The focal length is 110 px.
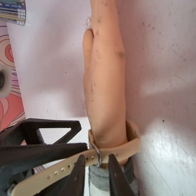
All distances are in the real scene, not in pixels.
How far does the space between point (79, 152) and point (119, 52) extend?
0.095 m

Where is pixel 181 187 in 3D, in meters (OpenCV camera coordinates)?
(0.083, 0.082, 0.107)

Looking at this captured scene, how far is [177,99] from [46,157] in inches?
4.94

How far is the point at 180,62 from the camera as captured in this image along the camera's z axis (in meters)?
0.091

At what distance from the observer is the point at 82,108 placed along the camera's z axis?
200 millimetres

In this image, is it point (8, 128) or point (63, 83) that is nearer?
point (8, 128)

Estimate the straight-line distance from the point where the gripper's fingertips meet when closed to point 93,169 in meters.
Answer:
0.025

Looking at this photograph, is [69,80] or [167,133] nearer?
[167,133]

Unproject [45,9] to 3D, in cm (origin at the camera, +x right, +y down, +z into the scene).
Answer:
(-11.7, -18.4, 24.5)

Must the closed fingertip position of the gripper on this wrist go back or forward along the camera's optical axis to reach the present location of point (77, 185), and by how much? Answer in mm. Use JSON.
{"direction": "back", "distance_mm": 28}

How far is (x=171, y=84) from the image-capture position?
99 millimetres

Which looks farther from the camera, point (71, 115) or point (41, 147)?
point (71, 115)

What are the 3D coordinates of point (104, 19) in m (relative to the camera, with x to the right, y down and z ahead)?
(0.005, -0.057, 0.085)

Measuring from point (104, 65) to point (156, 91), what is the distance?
0.194 ft

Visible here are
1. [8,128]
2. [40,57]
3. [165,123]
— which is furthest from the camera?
[40,57]

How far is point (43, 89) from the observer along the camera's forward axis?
32.7cm

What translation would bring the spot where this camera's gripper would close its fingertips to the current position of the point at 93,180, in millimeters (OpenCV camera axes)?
(-7, 32, 23)

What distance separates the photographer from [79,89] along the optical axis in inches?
7.79

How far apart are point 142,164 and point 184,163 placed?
46 mm

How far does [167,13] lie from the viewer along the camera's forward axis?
0.092 meters

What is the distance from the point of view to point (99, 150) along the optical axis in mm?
107

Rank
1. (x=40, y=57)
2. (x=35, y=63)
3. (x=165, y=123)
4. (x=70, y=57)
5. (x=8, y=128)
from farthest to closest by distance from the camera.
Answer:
(x=35, y=63) → (x=40, y=57) → (x=70, y=57) → (x=8, y=128) → (x=165, y=123)

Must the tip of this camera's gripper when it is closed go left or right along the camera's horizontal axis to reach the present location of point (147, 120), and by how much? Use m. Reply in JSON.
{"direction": "right", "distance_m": 0.053}

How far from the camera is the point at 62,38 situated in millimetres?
210

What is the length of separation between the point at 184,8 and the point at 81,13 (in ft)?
0.438

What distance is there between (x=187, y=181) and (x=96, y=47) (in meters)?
0.144

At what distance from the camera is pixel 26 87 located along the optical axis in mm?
467
